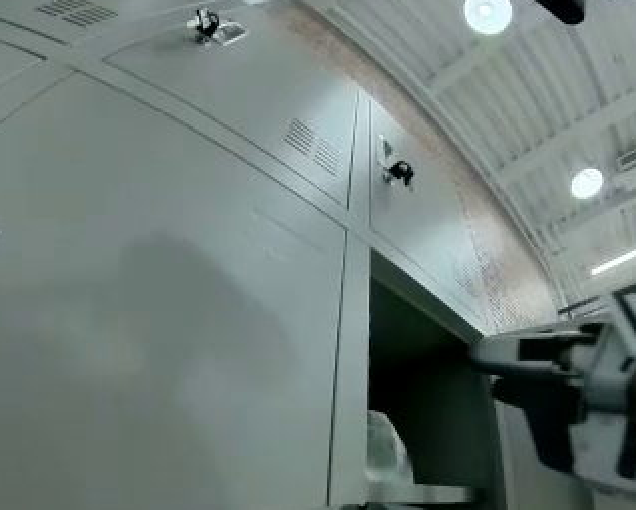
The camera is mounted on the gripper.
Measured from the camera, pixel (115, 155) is 17 cm away.
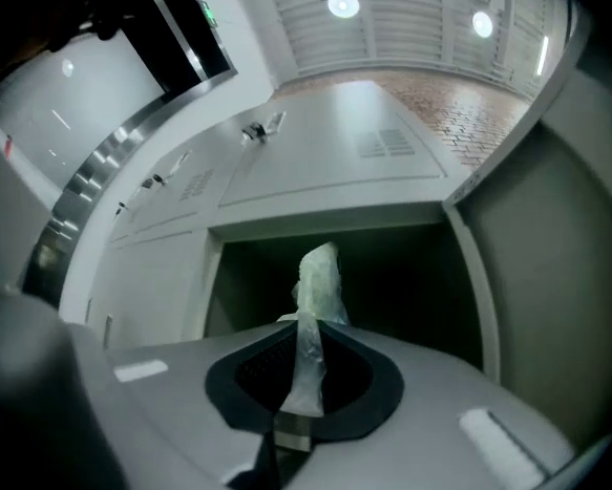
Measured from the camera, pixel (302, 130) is 22 cm away.
